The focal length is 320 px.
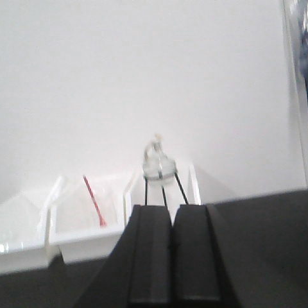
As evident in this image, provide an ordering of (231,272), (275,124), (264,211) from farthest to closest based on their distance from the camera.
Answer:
1. (275,124)
2. (264,211)
3. (231,272)

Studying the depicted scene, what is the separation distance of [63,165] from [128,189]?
244 mm

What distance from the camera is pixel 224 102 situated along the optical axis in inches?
32.29

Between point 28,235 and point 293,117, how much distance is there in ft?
2.456

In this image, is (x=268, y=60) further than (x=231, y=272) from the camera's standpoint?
Yes

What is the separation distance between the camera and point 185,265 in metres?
0.083

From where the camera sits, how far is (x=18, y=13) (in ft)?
2.644

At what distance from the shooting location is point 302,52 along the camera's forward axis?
0.710 metres

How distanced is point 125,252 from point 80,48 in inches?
31.70

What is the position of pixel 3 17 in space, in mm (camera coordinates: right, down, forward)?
(-375, -342, 809)

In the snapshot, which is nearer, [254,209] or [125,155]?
[254,209]

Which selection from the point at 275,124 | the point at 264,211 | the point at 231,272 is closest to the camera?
the point at 231,272

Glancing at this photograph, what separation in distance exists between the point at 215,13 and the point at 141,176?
459 millimetres

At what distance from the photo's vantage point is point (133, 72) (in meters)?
0.819

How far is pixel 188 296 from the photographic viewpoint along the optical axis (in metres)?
0.073

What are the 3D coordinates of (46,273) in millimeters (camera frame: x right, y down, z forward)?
(-209, 234, 646)

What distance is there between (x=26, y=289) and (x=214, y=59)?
0.654 meters

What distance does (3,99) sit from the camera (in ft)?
2.771

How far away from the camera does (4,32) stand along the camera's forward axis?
0.816 metres

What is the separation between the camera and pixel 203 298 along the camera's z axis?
2.86 inches

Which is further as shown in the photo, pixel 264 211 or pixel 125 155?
pixel 125 155

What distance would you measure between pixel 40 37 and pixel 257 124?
60.1cm

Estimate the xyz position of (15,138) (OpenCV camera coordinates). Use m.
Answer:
(-0.362, -0.042, 0.860)
